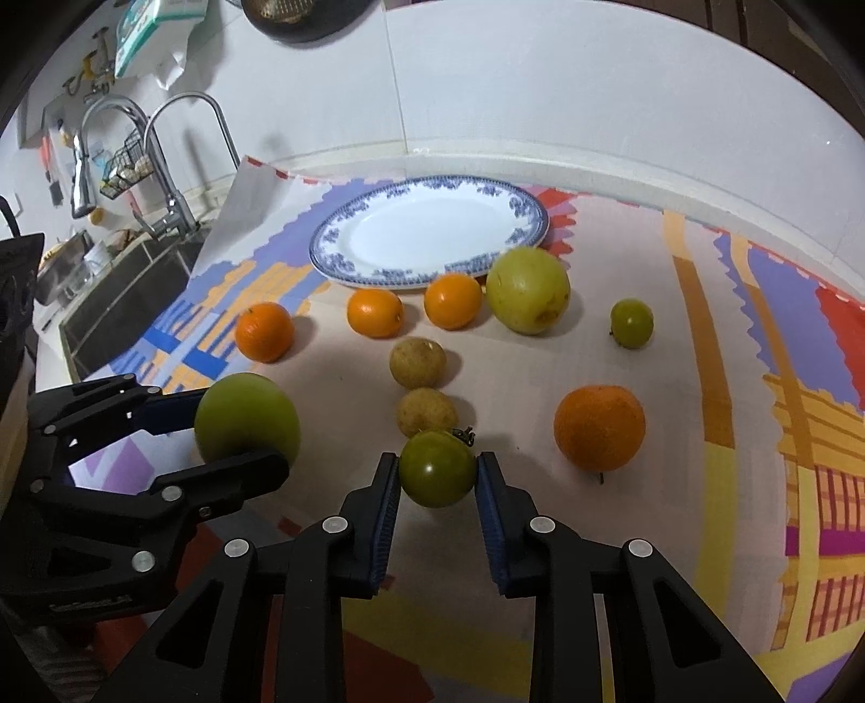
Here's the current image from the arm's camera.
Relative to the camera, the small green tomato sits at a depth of 103 mm.
